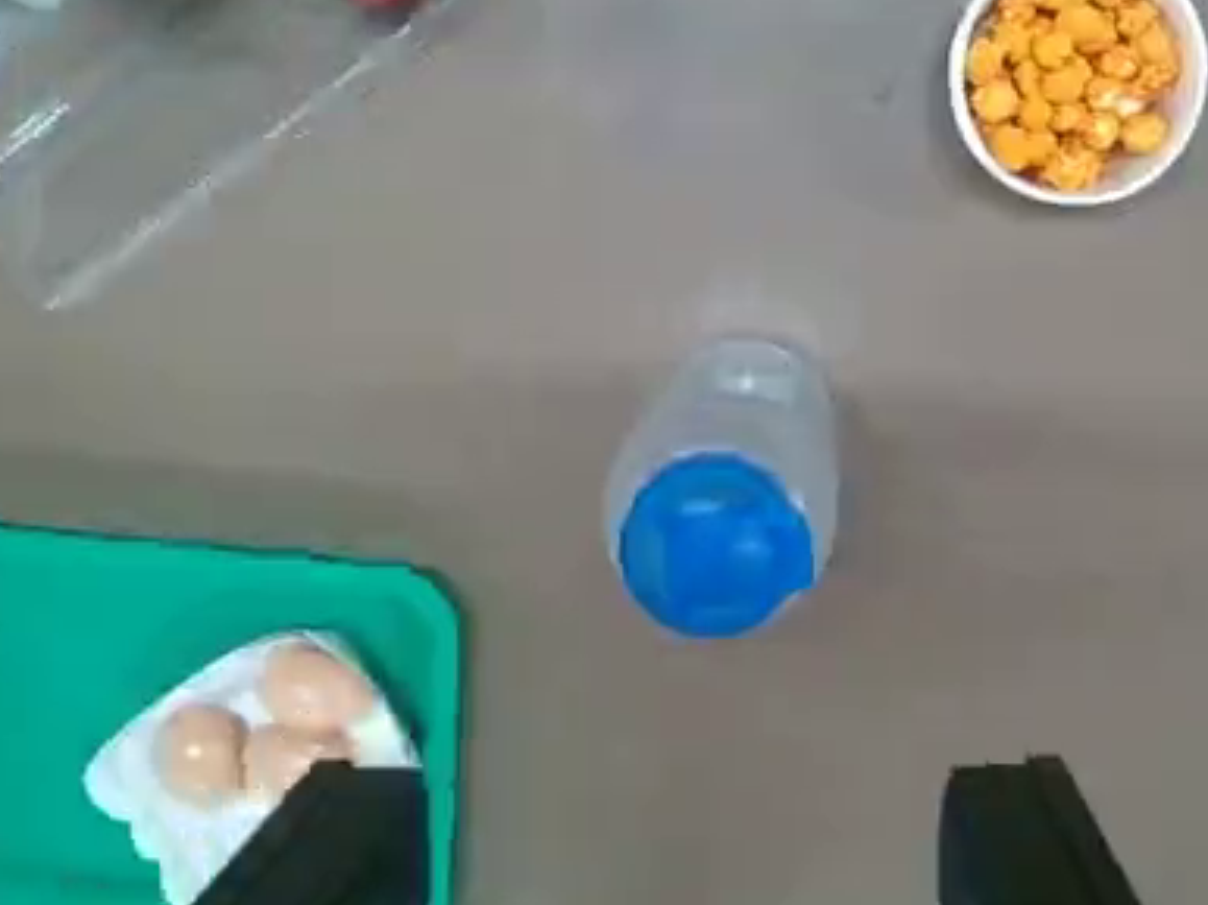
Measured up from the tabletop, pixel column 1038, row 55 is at 0.055 metres.
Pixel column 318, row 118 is 0.000 metres above the tabletop.
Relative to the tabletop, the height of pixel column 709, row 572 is 0.247 metres.
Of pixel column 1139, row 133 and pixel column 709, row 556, pixel column 709, row 556 is higher.
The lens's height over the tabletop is 0.635 metres.
